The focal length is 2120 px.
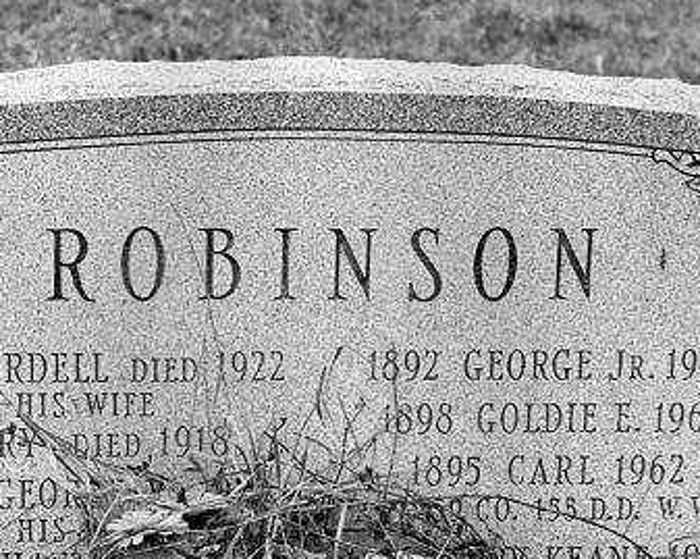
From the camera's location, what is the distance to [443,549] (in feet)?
13.0

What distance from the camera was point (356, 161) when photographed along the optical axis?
13.2ft

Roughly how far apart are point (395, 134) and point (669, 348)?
692mm

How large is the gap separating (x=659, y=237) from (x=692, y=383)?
0.99 ft

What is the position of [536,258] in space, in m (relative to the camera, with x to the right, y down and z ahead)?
(0.36, -0.04, 4.10)

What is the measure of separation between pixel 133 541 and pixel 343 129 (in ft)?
2.87

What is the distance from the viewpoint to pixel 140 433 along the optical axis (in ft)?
13.3

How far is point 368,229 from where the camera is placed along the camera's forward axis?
405cm

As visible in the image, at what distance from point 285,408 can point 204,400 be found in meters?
0.16

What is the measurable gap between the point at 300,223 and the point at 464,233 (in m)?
0.32

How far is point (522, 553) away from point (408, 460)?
0.29 metres

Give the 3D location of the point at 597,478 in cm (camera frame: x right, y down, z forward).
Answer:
(49, 39, 419)

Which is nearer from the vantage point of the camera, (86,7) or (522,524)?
(522,524)

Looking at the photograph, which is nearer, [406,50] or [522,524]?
[522,524]

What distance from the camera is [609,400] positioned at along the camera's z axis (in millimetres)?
4162

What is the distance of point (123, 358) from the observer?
403 cm

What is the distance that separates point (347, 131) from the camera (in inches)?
158

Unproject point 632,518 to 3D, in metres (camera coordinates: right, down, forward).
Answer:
(0.56, 0.48, 4.21)

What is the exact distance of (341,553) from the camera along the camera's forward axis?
12.9 ft

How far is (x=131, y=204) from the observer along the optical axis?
399 cm

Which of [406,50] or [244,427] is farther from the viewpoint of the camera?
[406,50]
